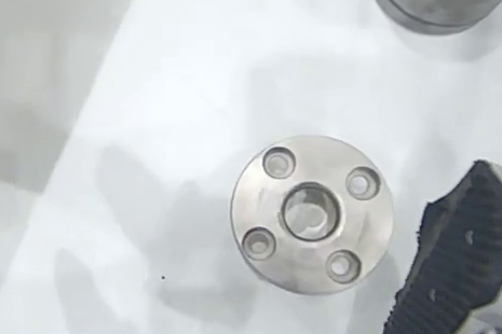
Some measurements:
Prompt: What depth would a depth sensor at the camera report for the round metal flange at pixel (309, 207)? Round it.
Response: Depth: 8 inches.

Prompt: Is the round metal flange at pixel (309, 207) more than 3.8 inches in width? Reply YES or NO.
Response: NO

